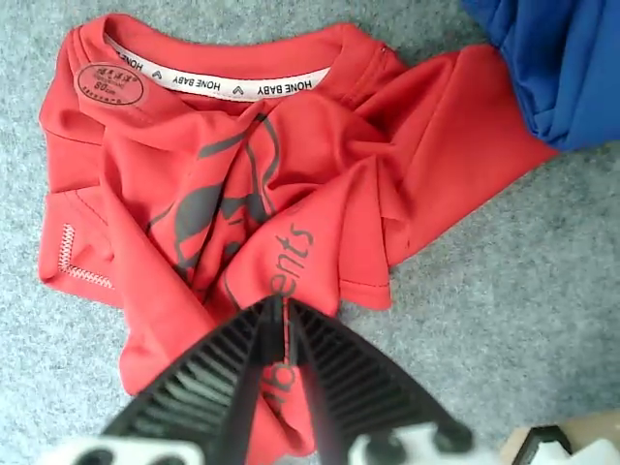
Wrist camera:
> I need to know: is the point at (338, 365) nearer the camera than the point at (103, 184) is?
yes
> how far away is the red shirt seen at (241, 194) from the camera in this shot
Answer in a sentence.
The red shirt seen at (241, 194) sits 8.1 inches from the camera.
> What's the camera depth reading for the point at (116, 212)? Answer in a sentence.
The z-distance from the camera to the point at (116, 212) is 8.0 inches.
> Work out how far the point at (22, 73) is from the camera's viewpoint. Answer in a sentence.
The depth at the point at (22, 73) is 9.2 inches.
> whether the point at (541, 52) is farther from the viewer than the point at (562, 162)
no
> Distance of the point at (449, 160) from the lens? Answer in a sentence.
In this image, the depth of the point at (449, 160) is roughly 7.2 inches.
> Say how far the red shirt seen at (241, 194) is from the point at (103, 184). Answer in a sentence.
The red shirt seen at (241, 194) and the point at (103, 184) sit about 2.5 inches from each other.
